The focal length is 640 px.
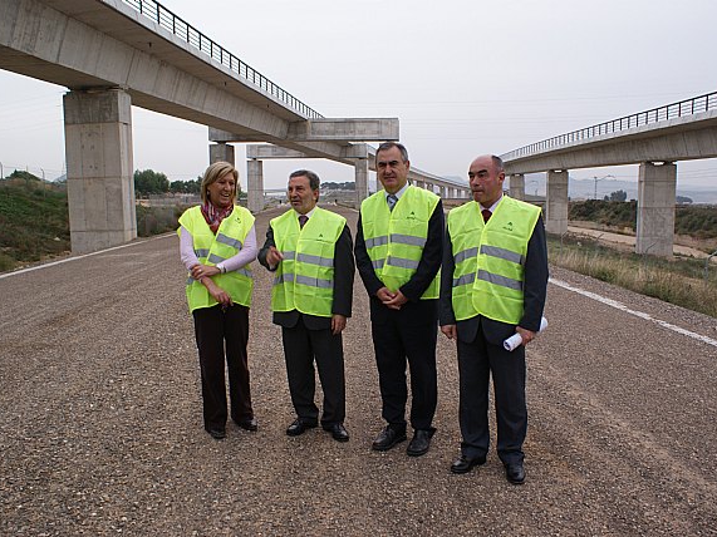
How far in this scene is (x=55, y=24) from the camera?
17559 mm

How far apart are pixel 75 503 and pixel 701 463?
153 inches

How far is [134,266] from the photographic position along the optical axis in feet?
49.2

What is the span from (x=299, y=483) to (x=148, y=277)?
32.4ft

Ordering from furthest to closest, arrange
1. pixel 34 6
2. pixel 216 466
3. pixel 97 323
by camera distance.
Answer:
1. pixel 34 6
2. pixel 97 323
3. pixel 216 466

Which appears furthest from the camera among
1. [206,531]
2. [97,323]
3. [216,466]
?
[97,323]

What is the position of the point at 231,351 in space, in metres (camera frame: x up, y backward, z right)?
(-0.63, -4.87, -0.96)

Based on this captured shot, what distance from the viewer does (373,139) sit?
44.9 meters

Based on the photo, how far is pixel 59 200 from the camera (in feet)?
122

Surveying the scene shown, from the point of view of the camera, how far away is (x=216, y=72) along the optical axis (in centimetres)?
2702

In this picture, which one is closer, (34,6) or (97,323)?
(97,323)

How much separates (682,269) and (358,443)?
72.3 ft

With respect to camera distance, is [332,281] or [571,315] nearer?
[332,281]

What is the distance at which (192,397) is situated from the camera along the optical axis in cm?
559

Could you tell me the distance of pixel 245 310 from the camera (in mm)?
4839

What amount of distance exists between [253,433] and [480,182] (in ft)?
8.13

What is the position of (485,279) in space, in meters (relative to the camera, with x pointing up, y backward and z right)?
(-0.07, -4.11, 0.81)

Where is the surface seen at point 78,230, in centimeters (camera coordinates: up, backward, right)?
(133, -2258, -975)

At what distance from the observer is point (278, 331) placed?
827 centimetres

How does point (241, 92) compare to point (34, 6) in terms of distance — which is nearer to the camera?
point (34, 6)

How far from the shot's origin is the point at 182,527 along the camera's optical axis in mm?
3444

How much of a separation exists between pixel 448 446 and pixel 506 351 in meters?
0.90

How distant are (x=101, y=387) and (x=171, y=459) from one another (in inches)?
73.4
